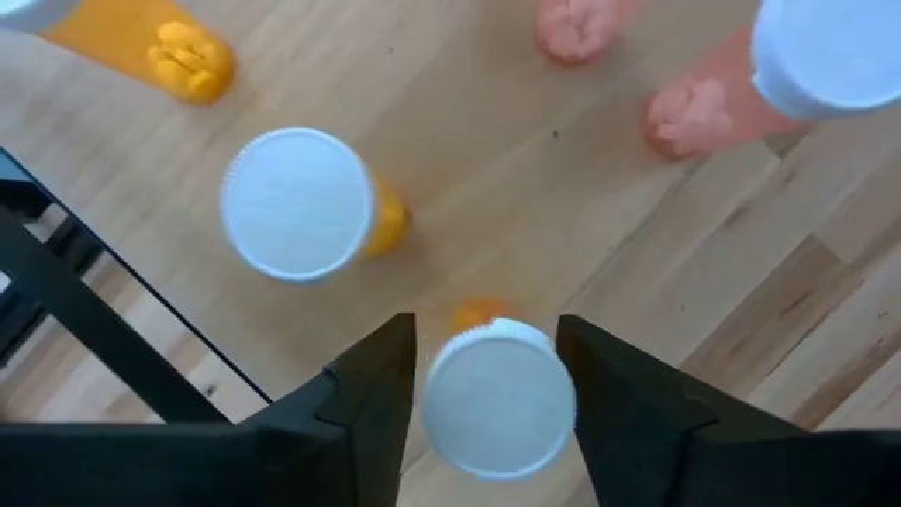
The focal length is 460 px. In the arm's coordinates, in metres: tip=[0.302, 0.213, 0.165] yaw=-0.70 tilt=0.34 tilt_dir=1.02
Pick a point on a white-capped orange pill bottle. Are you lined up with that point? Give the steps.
White-capped orange pill bottle: pixel (500, 399)
Spot straight below the gripper: (495, 336)
Gap right in the image ~ 0.000 m
Gap up in the image ~ -0.004 m
Image right, in the arm's axes = (cos(yaw), sin(yaw)) = (cos(-0.70), sin(-0.70)) = (0.765, -0.644)
Image up, in the arm's axes = (-sin(yaw), cos(yaw)) = (0.644, 0.765)
Move = gap right * image right + gap up * image up = 0.000 * (0.765, -0.644) + (-0.004) * (0.644, 0.765) = (-0.003, -0.003) m
Goal = tip + move = (0.302, 0.213) + (-0.003, -0.003) = (0.299, 0.210) m
Length of the move = sqrt((-0.003)**2 + (-0.003)**2) = 0.004 m
Lined up (within 0.02 m)? 0.004 < 0.02, so yes
